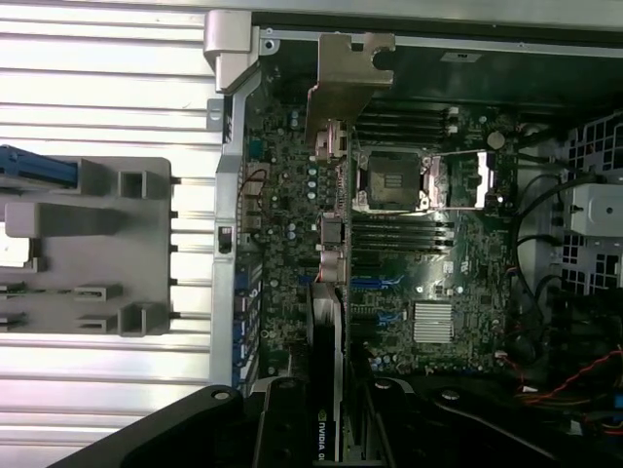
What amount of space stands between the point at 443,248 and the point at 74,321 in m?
0.43

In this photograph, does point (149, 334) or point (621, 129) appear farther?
point (149, 334)

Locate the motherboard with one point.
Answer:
[410,254]

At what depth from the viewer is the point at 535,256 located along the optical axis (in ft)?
1.48

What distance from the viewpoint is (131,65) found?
445 millimetres

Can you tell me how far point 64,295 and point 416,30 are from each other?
0.45 metres

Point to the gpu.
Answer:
(332,293)

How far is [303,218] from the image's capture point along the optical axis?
43.2 cm

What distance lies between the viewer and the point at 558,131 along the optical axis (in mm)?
447

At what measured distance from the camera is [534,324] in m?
0.43

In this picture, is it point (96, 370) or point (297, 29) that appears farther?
point (96, 370)

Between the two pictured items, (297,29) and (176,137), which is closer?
(297,29)

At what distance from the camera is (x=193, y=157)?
0.45 m

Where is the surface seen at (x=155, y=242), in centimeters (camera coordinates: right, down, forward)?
(-18.2, 0.4, 44.8)

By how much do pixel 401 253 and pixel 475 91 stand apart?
7.40 inches

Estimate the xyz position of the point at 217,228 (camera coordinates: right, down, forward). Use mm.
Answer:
(-69, -7, 284)

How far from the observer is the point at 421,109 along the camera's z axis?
428mm

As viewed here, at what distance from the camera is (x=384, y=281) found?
17.06 inches

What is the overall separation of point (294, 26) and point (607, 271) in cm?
37.5
